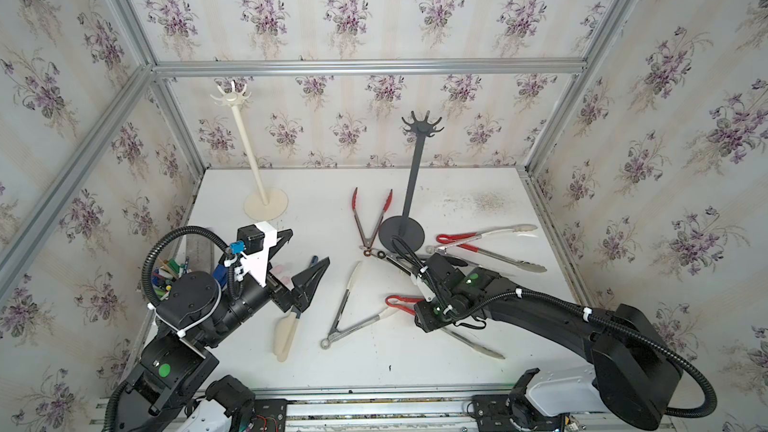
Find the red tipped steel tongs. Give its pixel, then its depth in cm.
(367, 241), 102.4 cm
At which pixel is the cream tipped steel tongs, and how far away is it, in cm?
(334, 332), 85.1 cm
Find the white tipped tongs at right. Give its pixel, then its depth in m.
(516, 229), 1.067 m
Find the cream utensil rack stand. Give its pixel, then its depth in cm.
(264, 205), 111.8 cm
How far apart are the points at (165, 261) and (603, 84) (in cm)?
122.6
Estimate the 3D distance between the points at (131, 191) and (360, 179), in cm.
68.2
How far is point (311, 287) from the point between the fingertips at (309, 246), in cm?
7.3
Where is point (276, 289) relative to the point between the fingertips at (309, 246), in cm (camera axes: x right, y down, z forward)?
-3.5, 5.1, -9.0
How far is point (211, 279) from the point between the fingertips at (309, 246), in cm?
18.3
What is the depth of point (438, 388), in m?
0.803
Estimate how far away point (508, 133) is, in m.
1.183
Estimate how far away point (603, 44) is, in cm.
91.0
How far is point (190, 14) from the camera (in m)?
0.880
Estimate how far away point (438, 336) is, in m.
0.862
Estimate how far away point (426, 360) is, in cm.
83.6
